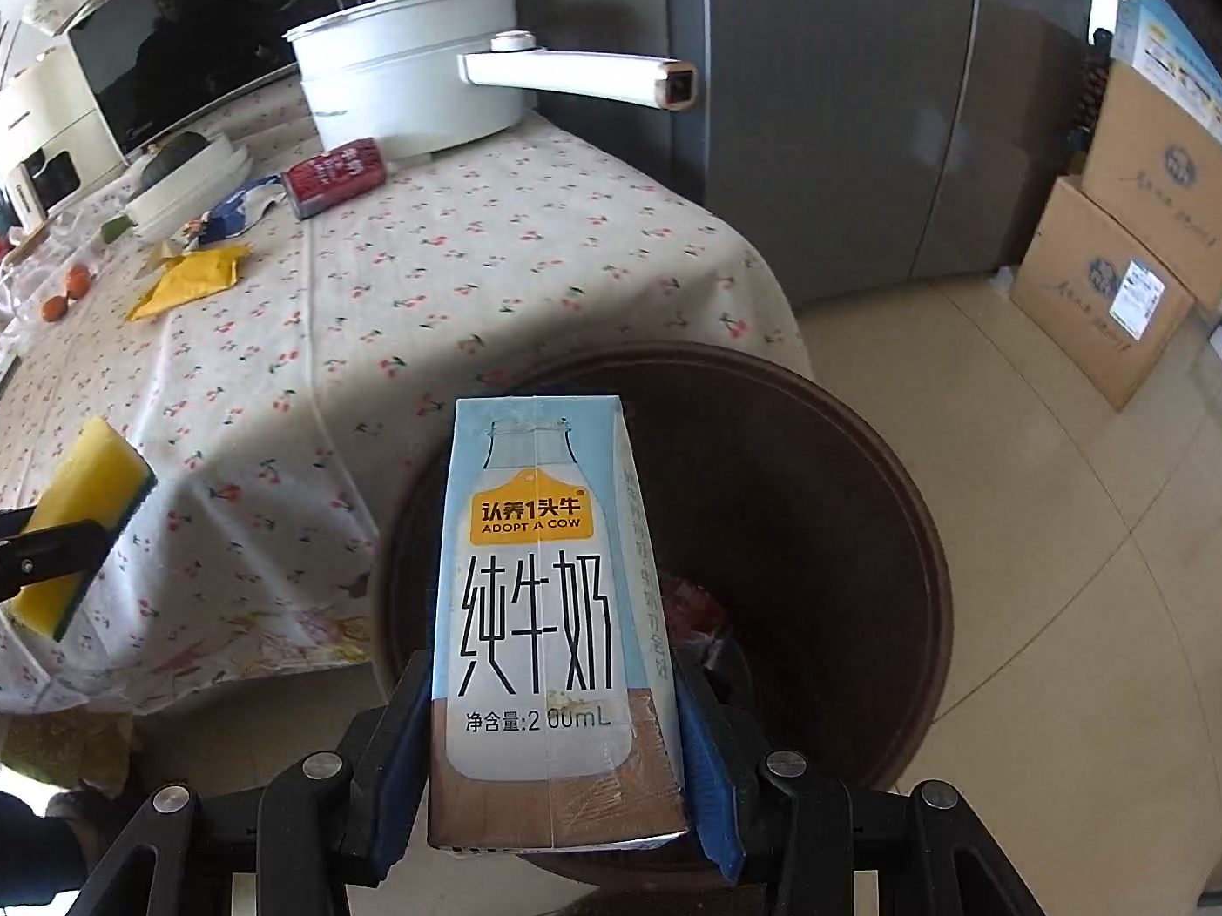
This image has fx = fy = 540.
the light blue milk carton or the open bin nearer to camera
Options: the light blue milk carton | the open bin
=> the light blue milk carton
Let's figure out how wide the light blue milk carton is.
Options: 2 inches | 1 inch
=> 2 inches
